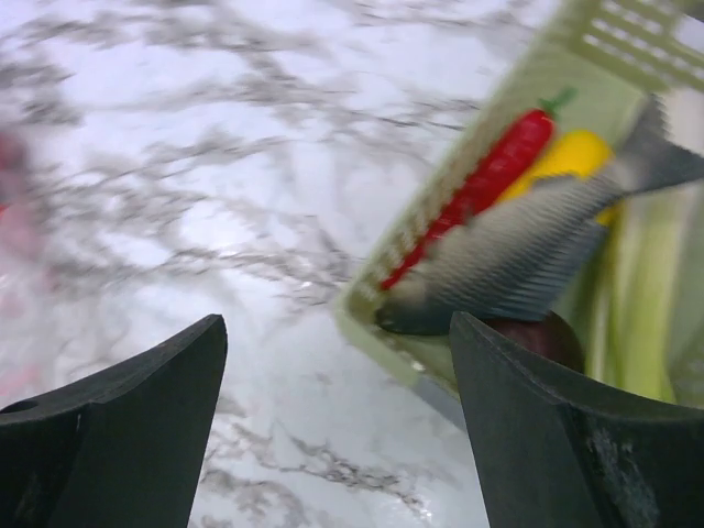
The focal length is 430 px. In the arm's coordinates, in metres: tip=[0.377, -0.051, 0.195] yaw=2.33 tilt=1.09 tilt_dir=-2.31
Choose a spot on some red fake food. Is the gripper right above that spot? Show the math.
Red fake food: at (521, 143)
Where the gripper would land: (367, 337)
Error right in the picture ~ 0.103 m
Error up in the picture ~ 0.128 m
Picture right, in the arm's axes = (cos(yaw), sin(yaw)) = (cos(2.33), sin(2.33)) = (-0.688, 0.725)
Picture up, in the arm's axes = (-sin(yaw), cos(yaw)) = (-0.725, -0.688)
Move = error right * picture right + error up * picture up = 0.103 * (-0.688, 0.725) + 0.128 * (-0.725, -0.688) = (-0.164, -0.013) m
Goal = tip + move = (0.377, -0.051) + (-0.164, -0.013) = (0.213, -0.064) m
Distance to move = sqrt((-0.164)**2 + (-0.013)**2) = 0.165 m
Lined up (within 0.02 m)? 0.165 >= 0.02, so no
